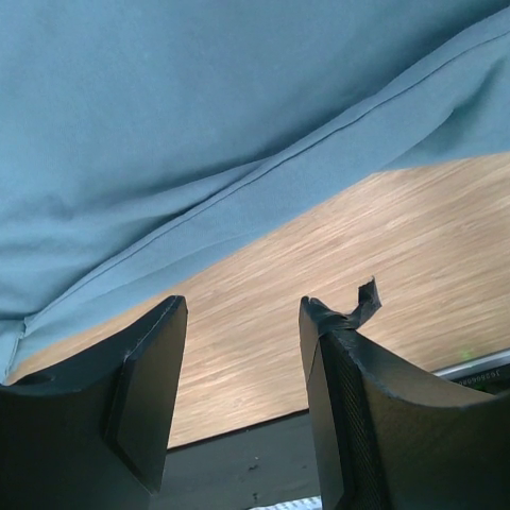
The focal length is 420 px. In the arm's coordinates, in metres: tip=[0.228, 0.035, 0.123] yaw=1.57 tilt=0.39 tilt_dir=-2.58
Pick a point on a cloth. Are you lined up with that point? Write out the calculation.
Cloth: at (101, 148)
Where the gripper would land: (281, 199)
Gap right in the image ≈ -0.113 m
Gap up in the image ≈ 0.018 m
Image right, in the arm's axes = (cos(yaw), sin(yaw)) = (cos(1.57), sin(1.57)) = (0.001, 1.000)
Image up, in the arm's axes = (-sin(yaw), cos(yaw)) = (-1.000, 0.001)
Move = gap right × image right + gap up × image up = -0.113 × (0.001, 1.000) + 0.018 × (-1.000, 0.001) = (-0.018, -0.113) m
New position = tip + move = (0.228, 0.035) + (-0.018, -0.113) = (0.210, -0.078) m
Length of the move = √((-0.018)² + (-0.113)²) = 0.114 m
Lined up (within 0.02 m)? 0.114 ≥ 0.02, so no
